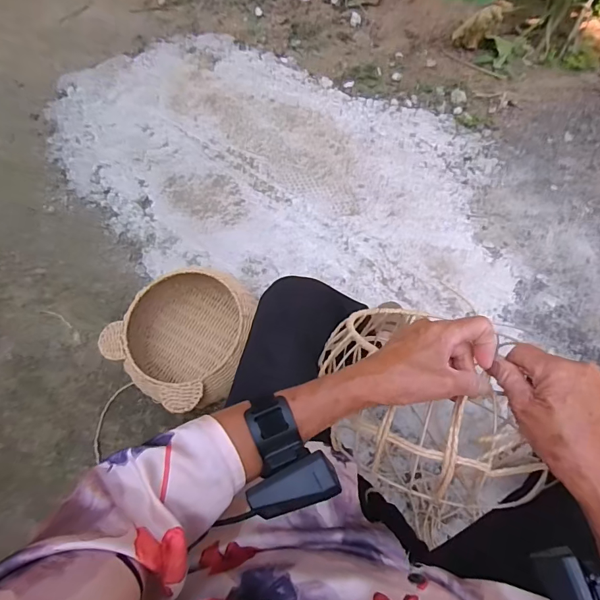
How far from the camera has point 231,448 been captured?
307 mm

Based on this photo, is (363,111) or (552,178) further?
(363,111)

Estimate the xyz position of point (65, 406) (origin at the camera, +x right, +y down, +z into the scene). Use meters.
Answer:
(-0.524, 0.238, 0.887)

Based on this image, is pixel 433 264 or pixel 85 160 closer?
pixel 433 264

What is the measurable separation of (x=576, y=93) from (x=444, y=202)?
26.41 inches

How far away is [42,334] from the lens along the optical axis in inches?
38.08

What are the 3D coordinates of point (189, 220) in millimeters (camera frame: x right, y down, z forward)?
(-303, -215, 1130)

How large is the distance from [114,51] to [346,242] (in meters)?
1.133

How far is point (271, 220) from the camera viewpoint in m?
1.126

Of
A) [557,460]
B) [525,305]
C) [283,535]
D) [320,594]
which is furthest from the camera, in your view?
[525,305]

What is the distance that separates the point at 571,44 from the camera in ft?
4.741

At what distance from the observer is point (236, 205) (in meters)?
1.162

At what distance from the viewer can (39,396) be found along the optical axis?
0.877 metres

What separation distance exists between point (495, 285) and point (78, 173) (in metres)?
1.190

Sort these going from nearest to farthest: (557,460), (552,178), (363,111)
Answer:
(557,460) < (552,178) < (363,111)

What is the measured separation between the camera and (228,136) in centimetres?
129.7

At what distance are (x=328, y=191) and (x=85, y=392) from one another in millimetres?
813

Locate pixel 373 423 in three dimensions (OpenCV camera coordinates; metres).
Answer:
(0.159, 0.271, 0.874)

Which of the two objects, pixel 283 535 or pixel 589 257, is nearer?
pixel 283 535

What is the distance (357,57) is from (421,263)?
87.6 cm

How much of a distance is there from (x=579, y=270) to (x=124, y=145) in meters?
1.317

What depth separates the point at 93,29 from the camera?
1.570 meters

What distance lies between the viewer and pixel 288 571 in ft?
0.959
